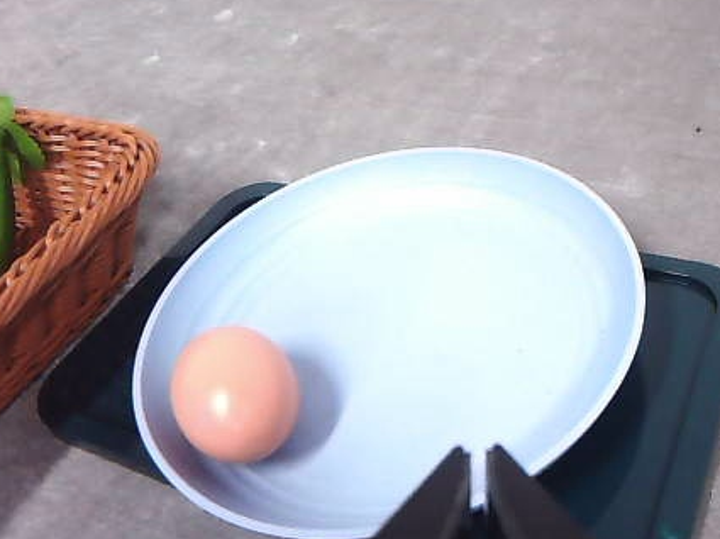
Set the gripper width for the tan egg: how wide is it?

Roughly 4.4 centimetres.

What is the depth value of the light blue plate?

About 31.9 centimetres from the camera.

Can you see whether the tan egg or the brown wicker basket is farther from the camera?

Farther: the brown wicker basket

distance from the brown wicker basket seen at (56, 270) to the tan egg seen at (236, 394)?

Around 10.2 centimetres, point to point.

